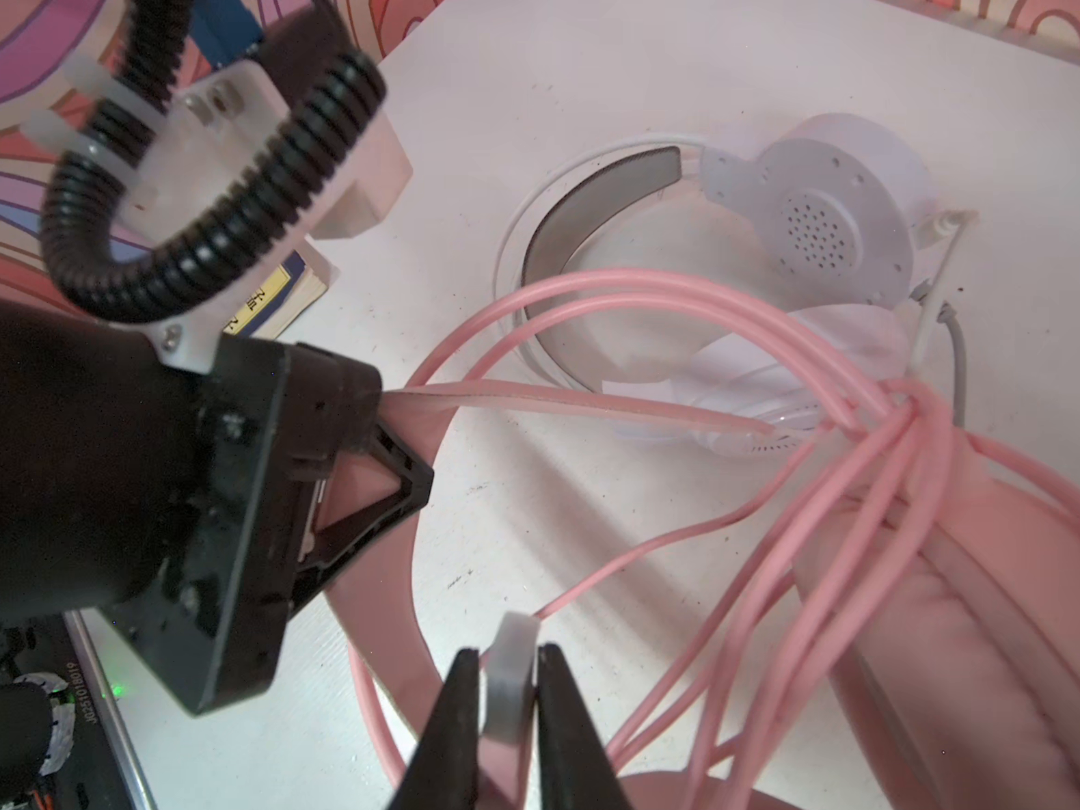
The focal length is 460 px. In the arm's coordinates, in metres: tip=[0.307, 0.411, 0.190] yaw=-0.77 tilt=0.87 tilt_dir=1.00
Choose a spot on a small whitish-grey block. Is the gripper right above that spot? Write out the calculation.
Small whitish-grey block: at (510, 675)
Where the gripper would land: (573, 628)
Offset right in the image ≈ 0.006 m (measured parallel to the ground, though from here the point appears left of the landing spot)
Offset up in the image ≈ 0.001 m
Image right, in the arm's axes = (cos(yaw), sin(yaw)) = (cos(-0.77), sin(-0.77)) = (0.718, -0.696)
Image up, in the arm's axes = (-sin(yaw), cos(yaw)) = (0.696, 0.718)
Move = offset right × image right + offset up × image up = 0.006 × (0.718, -0.696) + 0.001 × (0.696, 0.718) = (0.005, -0.003) m
Target = tip + move = (0.307, 0.411) + (0.005, -0.003) = (0.312, 0.408) m
Length of the move = √(0.005² + (-0.003)²) = 0.006 m
Lined up (within 0.02 m)? 0.006 < 0.02, so yes
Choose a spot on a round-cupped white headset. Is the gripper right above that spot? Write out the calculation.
Round-cupped white headset: at (837, 206)
Where the gripper would land: (573, 628)
Offset right in the image ≈ 0.140 m
Offset up in the image ≈ 0.173 m
Image right, in the arm's axes = (cos(yaw), sin(yaw)) = (cos(-0.77), sin(-0.77)) = (0.718, -0.696)
Image up, in the arm's axes = (-sin(yaw), cos(yaw)) = (0.696, 0.718)
Move = offset right × image right + offset up × image up = 0.140 × (0.718, -0.696) + 0.173 × (0.696, 0.718) = (0.221, 0.027) m
Target = tip + move = (0.307, 0.411) + (0.221, 0.027) = (0.528, 0.438) m
Length of the move = √(0.221² + 0.027²) = 0.223 m
Lined up (within 0.02 m)? 0.223 ≥ 0.02, so no
